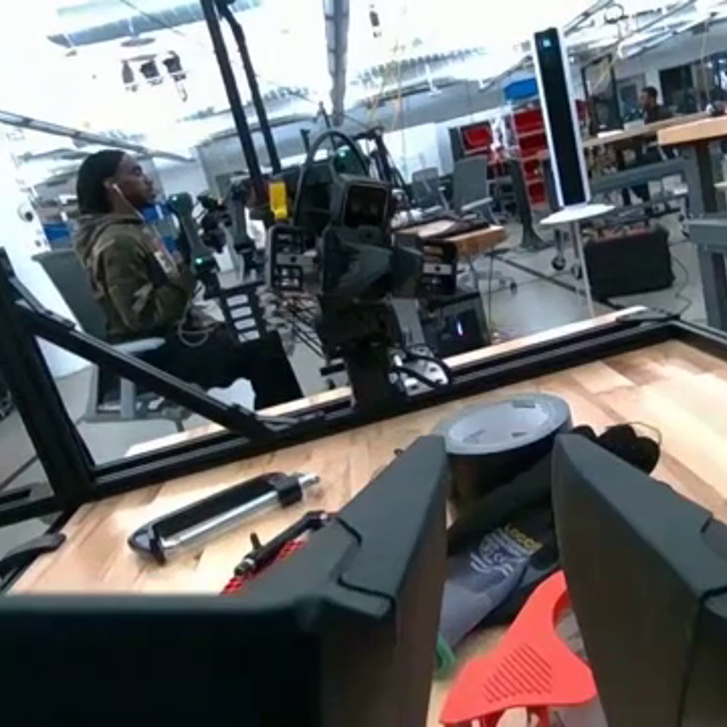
(1) Q: how far are the fingertips from the red tape dispenser near (530, 677)? No need to be exact.
Solution: approx. 0.19 m
(2) Report the distance the spool near (489, 423) lies ahead of the fingertips along the gripper's heading. No need to be exact.
Solution: approx. 0.38 m
